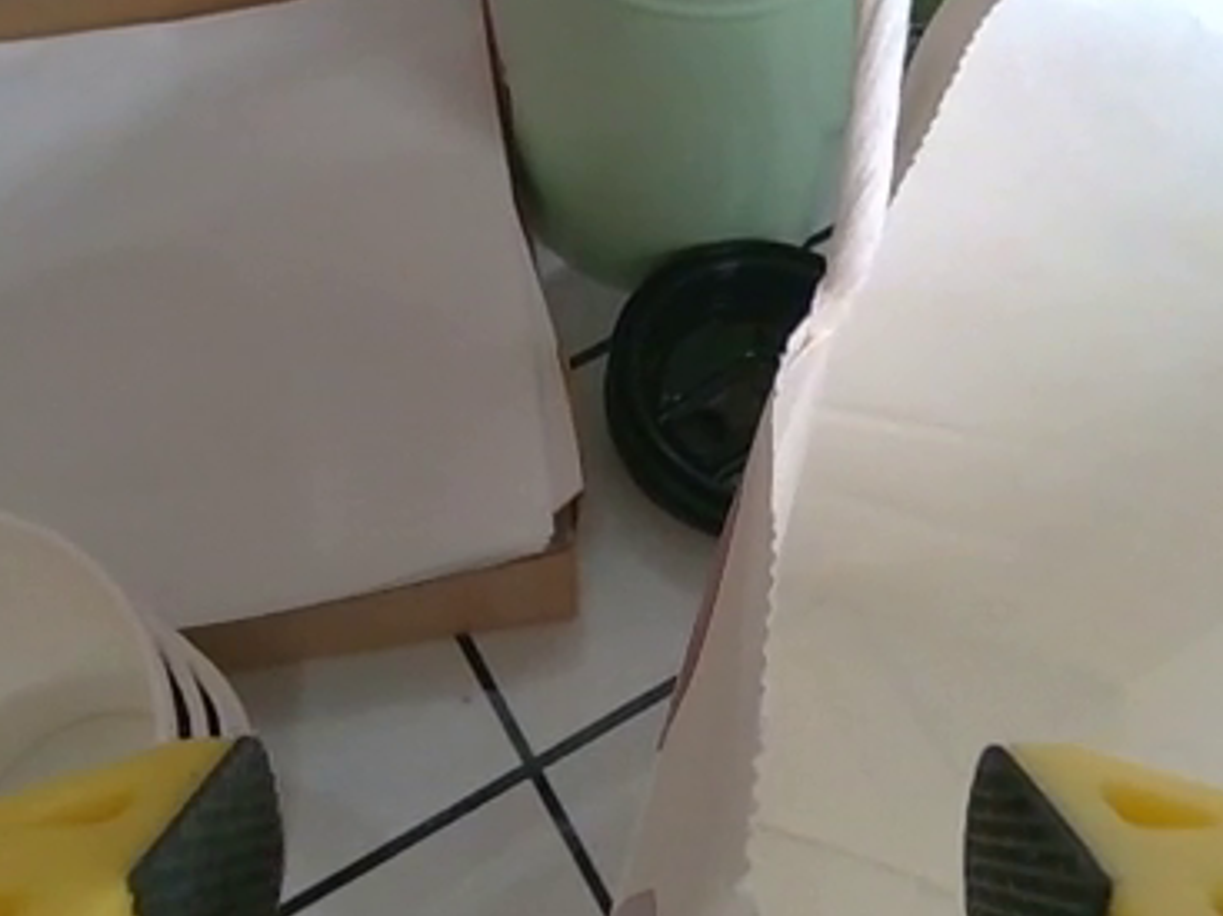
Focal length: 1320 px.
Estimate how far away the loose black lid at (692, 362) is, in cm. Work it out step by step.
Physical size ≈ 7.8 cm
Edge pixels: (643, 486), (741, 242)
Size in the image = √((741 - 643)² + (486 - 242)²) = 263 px
Distance from the camera = focal length × physical size / size in the image = 1320 × 7.8 / 263 = 39.1 cm
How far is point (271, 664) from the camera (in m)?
0.361
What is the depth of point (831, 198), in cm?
41.7
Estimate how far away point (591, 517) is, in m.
0.386
